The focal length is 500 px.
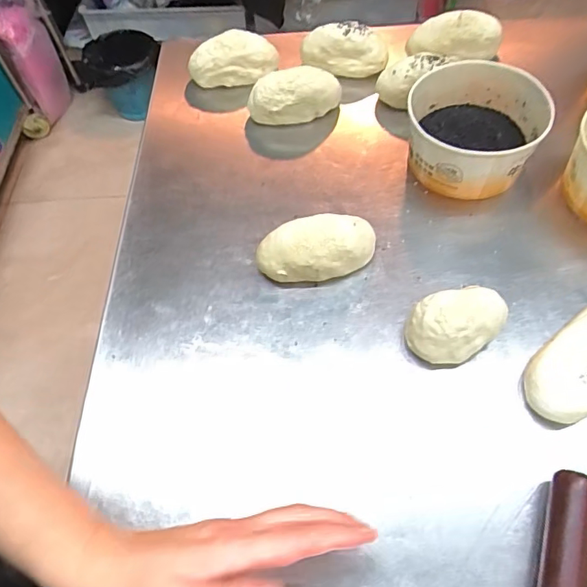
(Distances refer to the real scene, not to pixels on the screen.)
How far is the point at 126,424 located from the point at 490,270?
1.148 ft

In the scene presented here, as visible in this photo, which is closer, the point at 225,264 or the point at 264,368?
the point at 264,368

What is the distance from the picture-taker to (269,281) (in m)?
0.463

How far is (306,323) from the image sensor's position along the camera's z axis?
0.441 m

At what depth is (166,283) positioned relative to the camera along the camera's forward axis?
475mm

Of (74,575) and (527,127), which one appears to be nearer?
(74,575)

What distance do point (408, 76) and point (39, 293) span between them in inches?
55.48

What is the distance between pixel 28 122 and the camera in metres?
1.831

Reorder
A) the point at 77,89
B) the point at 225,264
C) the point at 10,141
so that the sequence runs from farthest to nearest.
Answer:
the point at 77,89 → the point at 10,141 → the point at 225,264

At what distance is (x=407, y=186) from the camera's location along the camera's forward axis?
20.15 inches

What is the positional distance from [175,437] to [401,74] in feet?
1.412

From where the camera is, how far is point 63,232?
166.0cm

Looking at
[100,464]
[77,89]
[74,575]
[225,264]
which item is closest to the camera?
[74,575]

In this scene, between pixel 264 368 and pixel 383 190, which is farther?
pixel 383 190

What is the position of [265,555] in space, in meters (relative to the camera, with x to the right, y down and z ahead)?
(-0.015, 0.142, 0.273)

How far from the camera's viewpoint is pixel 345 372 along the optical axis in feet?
1.383

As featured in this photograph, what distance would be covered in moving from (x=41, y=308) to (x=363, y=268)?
1375mm

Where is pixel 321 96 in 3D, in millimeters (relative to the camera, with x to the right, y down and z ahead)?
(30, -213, 543)

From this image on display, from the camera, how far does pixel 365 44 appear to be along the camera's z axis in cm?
56.8

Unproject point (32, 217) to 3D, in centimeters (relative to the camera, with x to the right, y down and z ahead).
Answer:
(-88.7, -25.8, 170.9)

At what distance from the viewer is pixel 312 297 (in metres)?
0.456

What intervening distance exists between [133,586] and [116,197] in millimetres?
1639

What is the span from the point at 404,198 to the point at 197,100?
0.989 feet
